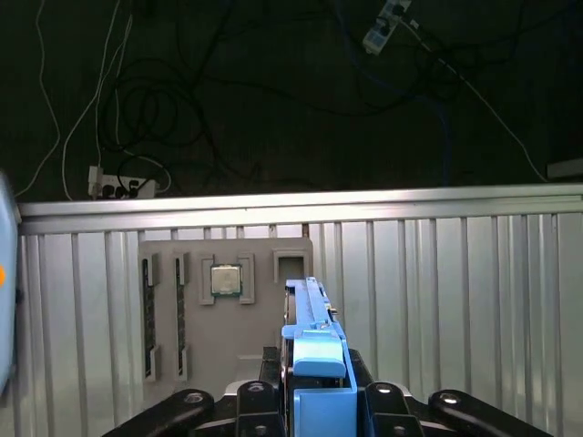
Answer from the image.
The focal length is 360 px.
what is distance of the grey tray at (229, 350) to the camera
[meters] 0.431 m
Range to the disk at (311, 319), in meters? 0.164 m
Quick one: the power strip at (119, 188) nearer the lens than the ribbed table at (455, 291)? Nope
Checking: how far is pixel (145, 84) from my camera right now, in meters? 1.247 m
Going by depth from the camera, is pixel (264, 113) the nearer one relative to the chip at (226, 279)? Nope
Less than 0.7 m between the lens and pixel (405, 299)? Yep
